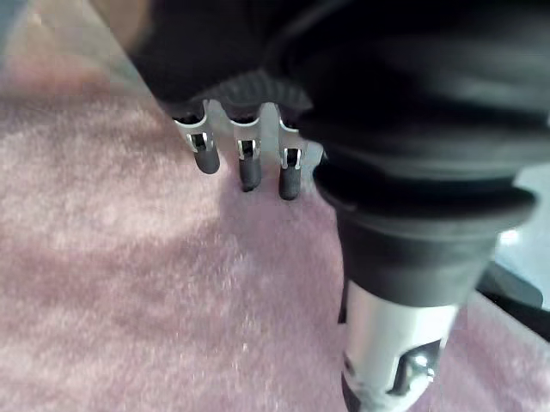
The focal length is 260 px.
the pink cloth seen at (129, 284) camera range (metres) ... 0.14
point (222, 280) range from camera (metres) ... 0.16
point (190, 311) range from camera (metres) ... 0.14
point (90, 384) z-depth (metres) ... 0.13
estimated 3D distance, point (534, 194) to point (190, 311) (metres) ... 0.15
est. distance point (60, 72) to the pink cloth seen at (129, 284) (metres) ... 0.18
